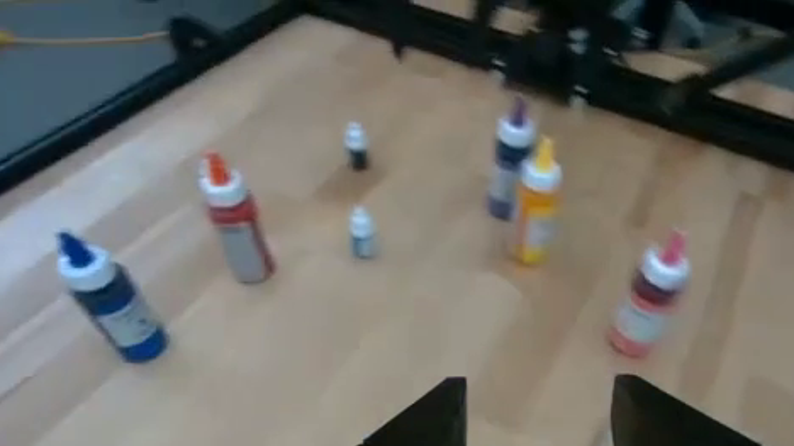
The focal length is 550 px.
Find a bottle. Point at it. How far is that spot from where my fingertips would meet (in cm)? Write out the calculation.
Where the fingertips would meet: pixel (524, 403), depth ~ 11.0 cm
Bottle: pixel (104, 292), depth ~ 34.7 cm
Forward = object depth - fingertip depth = 34.7 - 11.0 = 23.7 cm
Right of the fingertips ~ -24.6 cm
Down from the fingertips ~ -2.9 cm
Straight-line distance = sqrt(forward**2 + right**2 + down**2) = sqrt(23.7**2 + (-24.6)**2 + (-2.9)**2) = 34.3 cm
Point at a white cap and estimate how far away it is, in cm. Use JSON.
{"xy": [353, 134], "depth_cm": 53.1}
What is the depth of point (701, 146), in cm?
62.4
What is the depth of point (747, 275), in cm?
50.3
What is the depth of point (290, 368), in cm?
41.0
